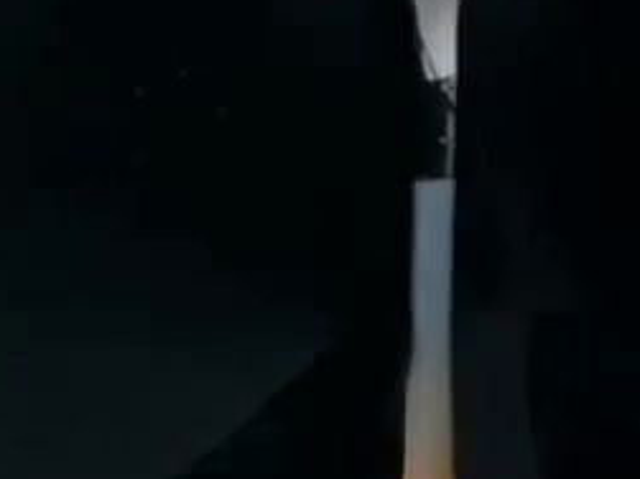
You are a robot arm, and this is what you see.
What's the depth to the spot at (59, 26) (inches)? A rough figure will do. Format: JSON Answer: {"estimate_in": 4}
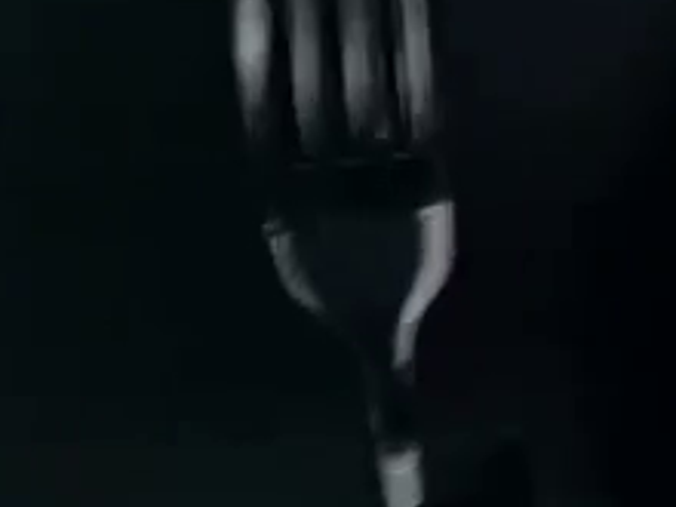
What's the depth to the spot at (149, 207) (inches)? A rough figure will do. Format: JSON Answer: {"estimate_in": 5}
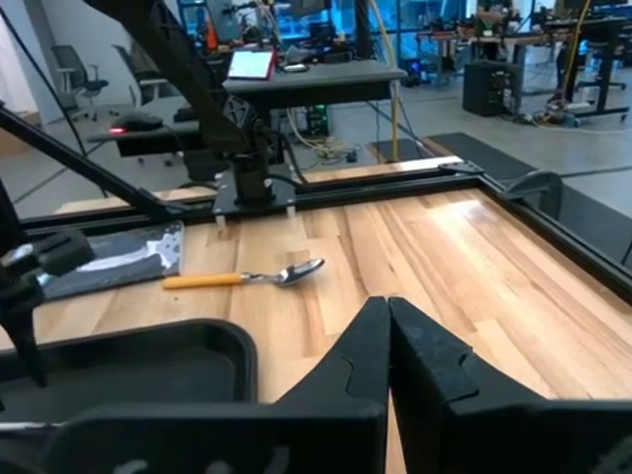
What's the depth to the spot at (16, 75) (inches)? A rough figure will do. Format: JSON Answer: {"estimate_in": 191}
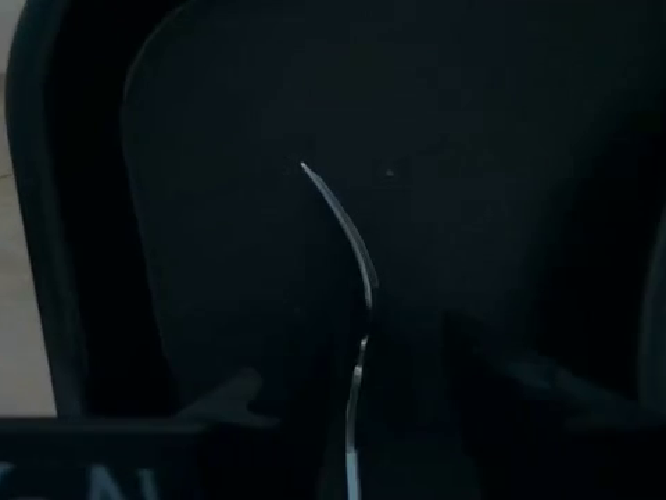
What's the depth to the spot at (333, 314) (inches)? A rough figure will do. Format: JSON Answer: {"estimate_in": 5}
